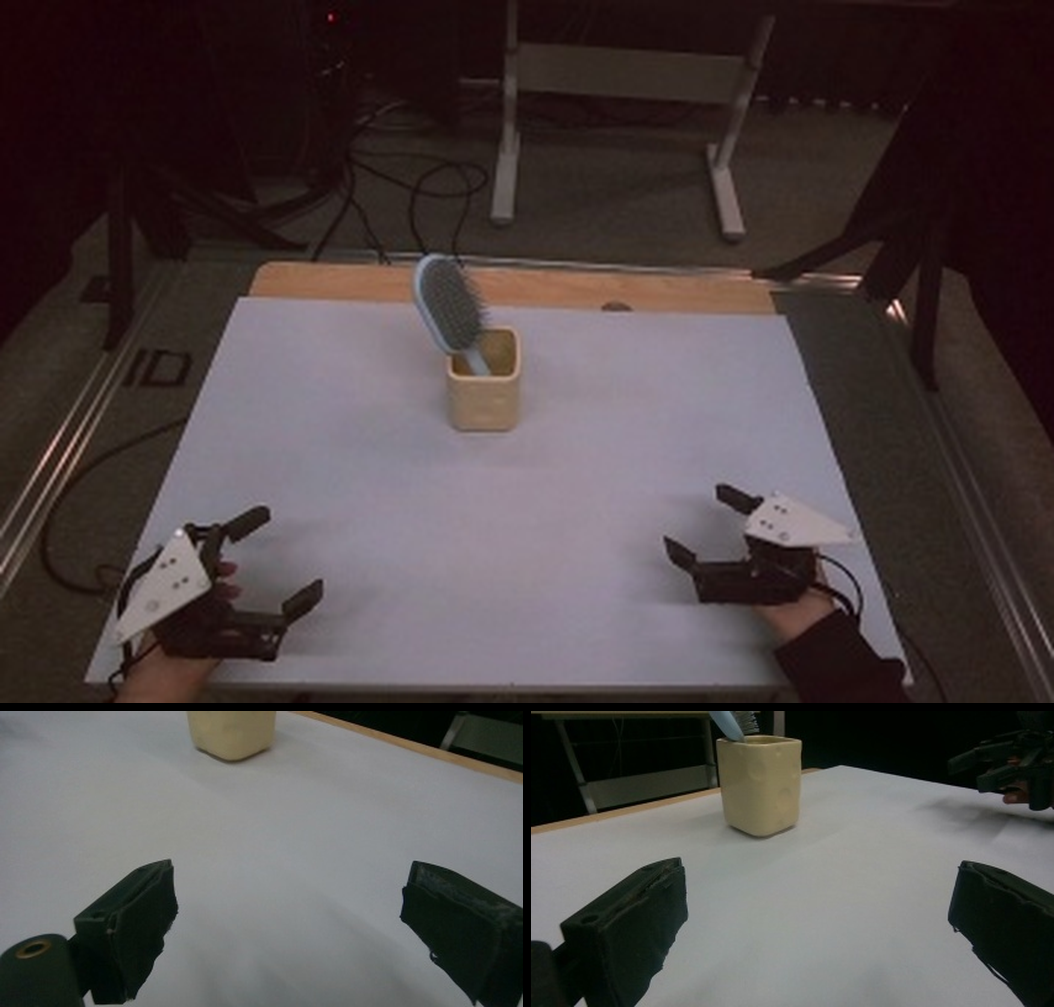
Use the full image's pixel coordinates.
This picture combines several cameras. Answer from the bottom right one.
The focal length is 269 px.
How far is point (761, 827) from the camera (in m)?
0.331
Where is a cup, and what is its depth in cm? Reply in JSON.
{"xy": [759, 784], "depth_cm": 30.4}
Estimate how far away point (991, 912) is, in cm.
7.5
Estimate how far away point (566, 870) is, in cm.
27.2
